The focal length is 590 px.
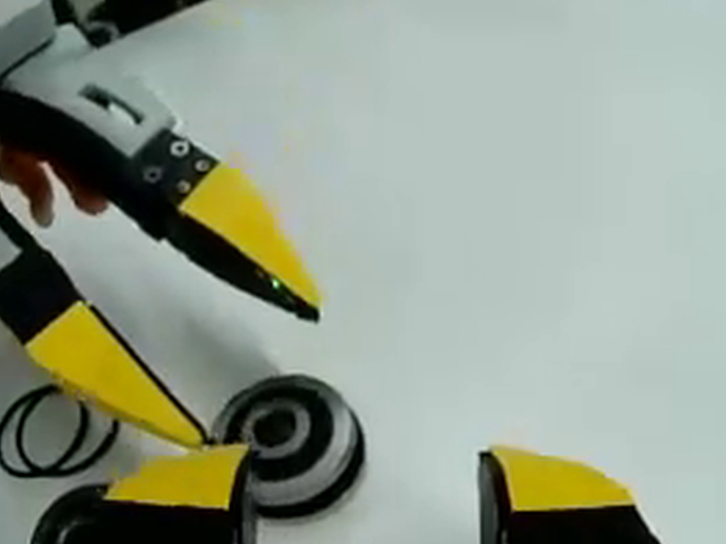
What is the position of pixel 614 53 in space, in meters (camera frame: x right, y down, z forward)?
(0.159, -0.131, 0.323)

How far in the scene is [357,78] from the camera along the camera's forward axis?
0.359 metres

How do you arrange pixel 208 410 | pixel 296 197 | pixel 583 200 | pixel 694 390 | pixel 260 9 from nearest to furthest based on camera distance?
1. pixel 694 390
2. pixel 208 410
3. pixel 583 200
4. pixel 296 197
5. pixel 260 9

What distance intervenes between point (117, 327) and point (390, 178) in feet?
0.457

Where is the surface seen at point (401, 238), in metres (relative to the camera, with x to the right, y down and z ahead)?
(0.016, -0.013, 0.235)

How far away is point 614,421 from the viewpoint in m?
0.157

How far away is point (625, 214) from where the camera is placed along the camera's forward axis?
0.218m

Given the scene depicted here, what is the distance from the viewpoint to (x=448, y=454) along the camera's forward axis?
16.2 centimetres

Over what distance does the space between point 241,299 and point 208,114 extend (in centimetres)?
18.4

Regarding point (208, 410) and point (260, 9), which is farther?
point (260, 9)

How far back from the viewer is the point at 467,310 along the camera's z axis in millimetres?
201

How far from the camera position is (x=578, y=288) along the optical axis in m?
0.196

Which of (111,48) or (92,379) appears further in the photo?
(111,48)

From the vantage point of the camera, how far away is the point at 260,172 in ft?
0.966

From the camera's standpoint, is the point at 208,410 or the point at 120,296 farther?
the point at 120,296

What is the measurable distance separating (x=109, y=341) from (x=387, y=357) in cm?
9.2

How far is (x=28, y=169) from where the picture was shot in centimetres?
20.8

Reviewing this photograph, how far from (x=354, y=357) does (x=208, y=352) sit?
5.5 centimetres

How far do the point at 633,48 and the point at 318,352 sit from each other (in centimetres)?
28.0

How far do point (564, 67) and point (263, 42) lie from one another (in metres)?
0.254

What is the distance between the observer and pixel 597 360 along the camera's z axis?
0.174m

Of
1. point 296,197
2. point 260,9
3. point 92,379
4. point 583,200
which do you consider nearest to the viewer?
point 92,379

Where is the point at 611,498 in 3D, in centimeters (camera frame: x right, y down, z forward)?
(3.8, 3.7, 8.2)
